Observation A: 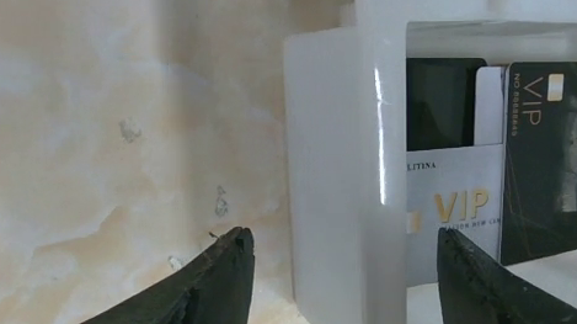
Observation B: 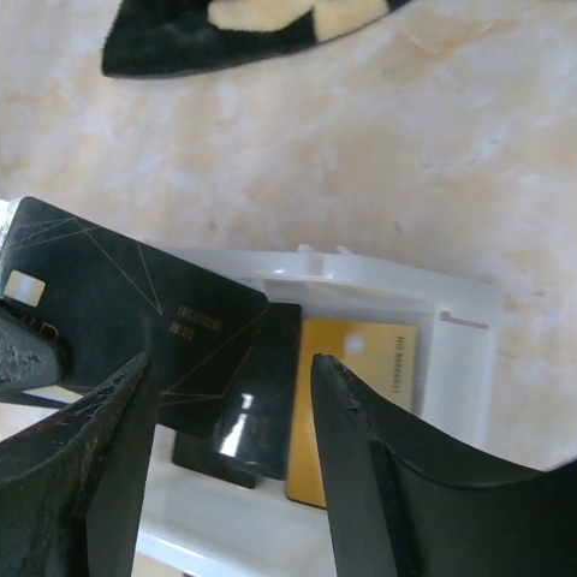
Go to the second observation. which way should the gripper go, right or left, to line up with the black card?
left
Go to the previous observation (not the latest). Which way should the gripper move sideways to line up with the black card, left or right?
right
